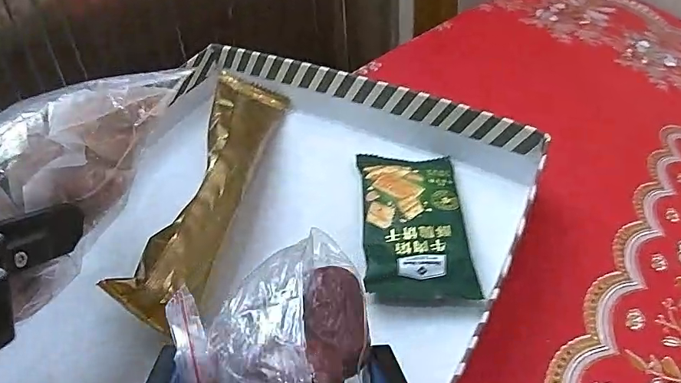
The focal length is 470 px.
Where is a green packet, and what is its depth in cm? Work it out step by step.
Location: (415, 231)
Edges: (362, 233), (465, 226)
Apparent size = √((465 − 362)² + (233 − 226)²) = 103 px
Real size ≈ 4.8 cm
Distance from the camera = focal length × real size ÷ apparent size = 470 × 4.8 ÷ 103 = 21.9 cm
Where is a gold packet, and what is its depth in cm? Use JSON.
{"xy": [216, 193], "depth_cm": 21.0}
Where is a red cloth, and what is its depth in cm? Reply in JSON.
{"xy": [664, 191], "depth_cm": 21.8}
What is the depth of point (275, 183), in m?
0.254
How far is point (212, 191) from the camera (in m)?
0.211
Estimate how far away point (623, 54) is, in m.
0.326
